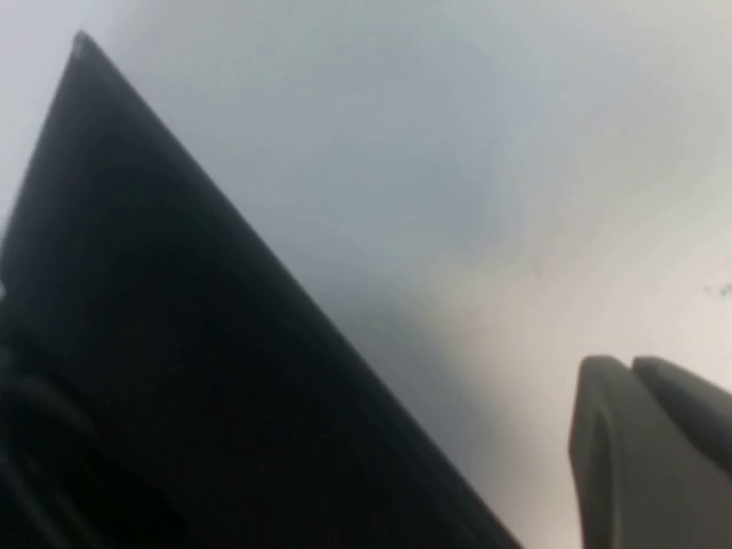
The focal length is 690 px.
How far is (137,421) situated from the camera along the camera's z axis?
0.168 meters

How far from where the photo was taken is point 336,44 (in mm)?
163

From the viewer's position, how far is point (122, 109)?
172 millimetres

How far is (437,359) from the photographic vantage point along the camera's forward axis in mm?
164

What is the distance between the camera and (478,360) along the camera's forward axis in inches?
6.39

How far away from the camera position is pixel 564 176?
0.508ft

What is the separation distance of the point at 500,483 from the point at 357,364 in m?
0.044

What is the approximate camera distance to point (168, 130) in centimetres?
17.2

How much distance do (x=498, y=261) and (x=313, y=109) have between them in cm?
5.7

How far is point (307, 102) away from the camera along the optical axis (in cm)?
16.5

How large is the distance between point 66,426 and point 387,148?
4.08 inches

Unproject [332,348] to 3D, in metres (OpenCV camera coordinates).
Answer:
(-0.006, 0.016, 0.165)

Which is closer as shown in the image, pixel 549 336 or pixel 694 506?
pixel 694 506

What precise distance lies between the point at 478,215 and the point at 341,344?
4.5cm

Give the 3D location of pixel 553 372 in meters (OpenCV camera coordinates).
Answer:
(0.045, 0.021, 0.159)

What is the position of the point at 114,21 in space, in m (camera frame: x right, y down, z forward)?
(-0.060, -0.065, 0.172)

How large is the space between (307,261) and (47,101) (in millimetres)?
78

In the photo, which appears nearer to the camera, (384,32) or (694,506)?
(694,506)

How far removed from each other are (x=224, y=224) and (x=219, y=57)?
41 millimetres

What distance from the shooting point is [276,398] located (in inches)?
6.30
